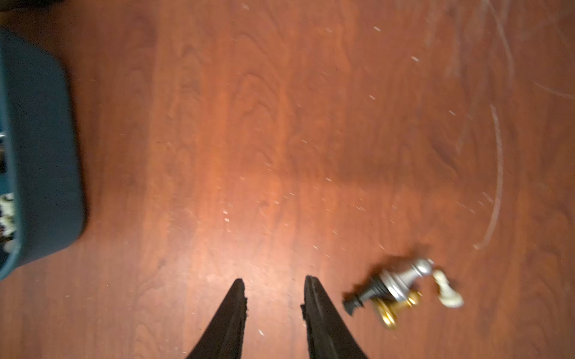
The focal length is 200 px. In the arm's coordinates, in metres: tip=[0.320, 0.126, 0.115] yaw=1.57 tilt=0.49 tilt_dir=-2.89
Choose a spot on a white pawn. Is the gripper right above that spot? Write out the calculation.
White pawn: pixel (450, 298)
Where the gripper would land: (293, 232)
Gap right in the image ≈ 0.134 m
Gap up in the image ≈ -0.044 m
Image right, in the arm's axes = (cos(yaw), sin(yaw)) = (cos(1.57), sin(1.57)) = (0.001, 1.000)
Image up, in the arm's axes = (-sin(yaw), cos(yaw)) = (-1.000, 0.001)
Move = gap right × image right + gap up × image up = 0.134 × (0.001, 1.000) + (-0.044) × (-1.000, 0.001) = (0.044, 0.134) m
New position = tip + move = (0.320, 0.126) + (0.044, 0.134) = (0.364, 0.260) m
Length of the move = √(0.044² + 0.134²) = 0.141 m
Lined up (within 0.02 m)? 0.141 ≥ 0.02, so no
